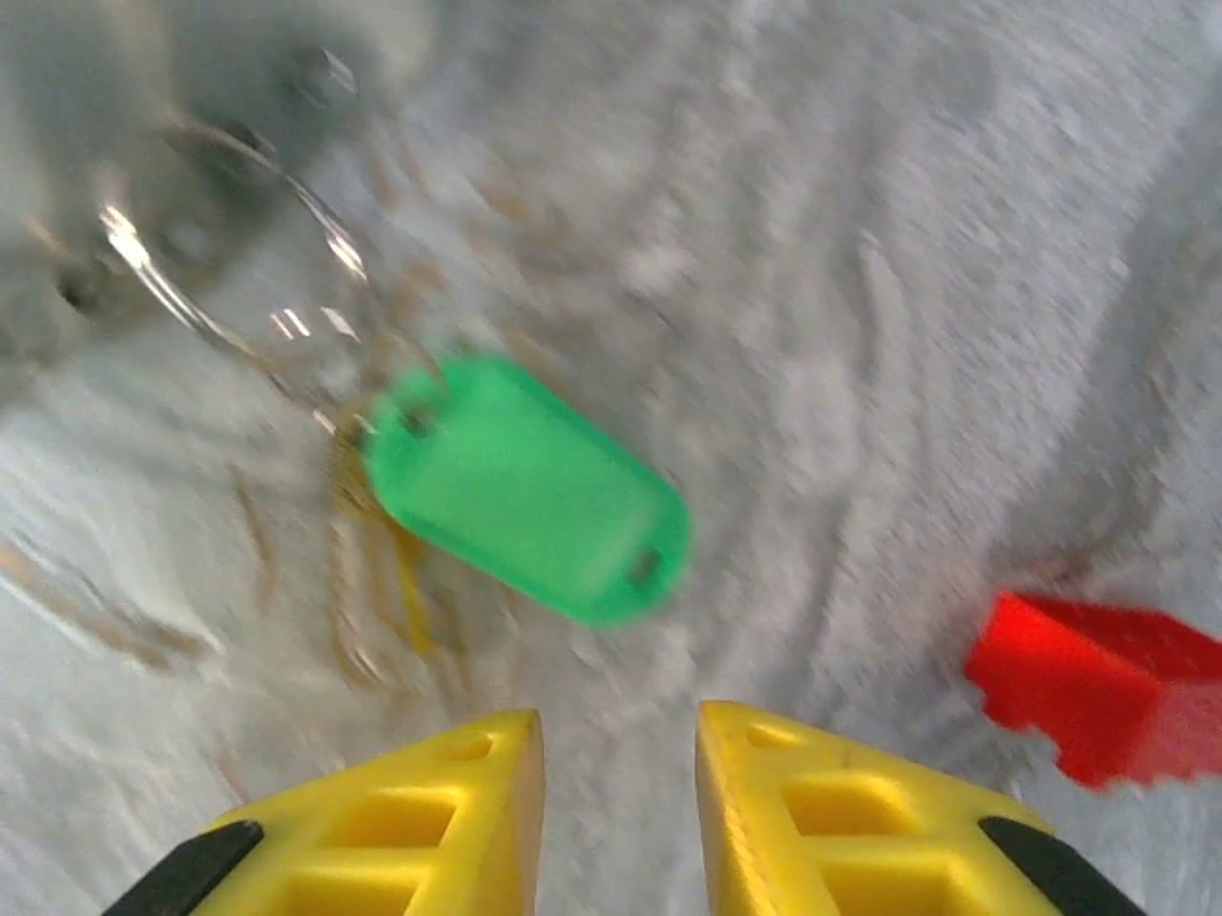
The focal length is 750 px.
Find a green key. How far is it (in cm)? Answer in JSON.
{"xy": [526, 487], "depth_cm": 8.8}
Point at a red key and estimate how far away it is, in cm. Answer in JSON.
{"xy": [1098, 678], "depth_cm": 12.7}
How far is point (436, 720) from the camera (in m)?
0.10
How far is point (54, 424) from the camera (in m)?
0.07
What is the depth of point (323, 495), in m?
0.08
